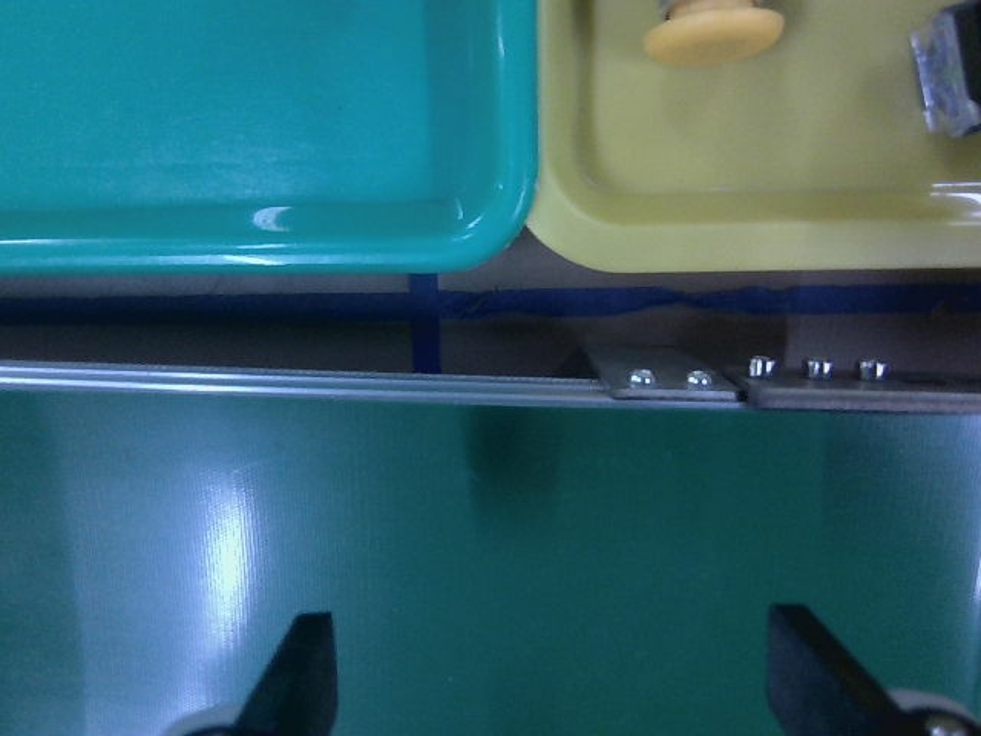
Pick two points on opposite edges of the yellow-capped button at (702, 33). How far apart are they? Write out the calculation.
Physical span ≈ 3.7 cm
Endpoints: (647, 33), (780, 33)
Span in the image = 780 - 647 = 133 px
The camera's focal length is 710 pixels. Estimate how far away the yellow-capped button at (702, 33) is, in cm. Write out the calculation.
Distance from the camera = focal length * physical span / span in the image = 710 * 3.7 / 133 = 19.8 cm
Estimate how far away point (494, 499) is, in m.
0.185
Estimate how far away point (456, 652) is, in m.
0.195
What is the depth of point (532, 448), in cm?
18.1
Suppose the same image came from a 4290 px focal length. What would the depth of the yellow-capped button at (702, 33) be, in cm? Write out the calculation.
Distance from the camera = focal length * physical span / span in the image = 4290 * 3.7 / 133 = 119.3 cm
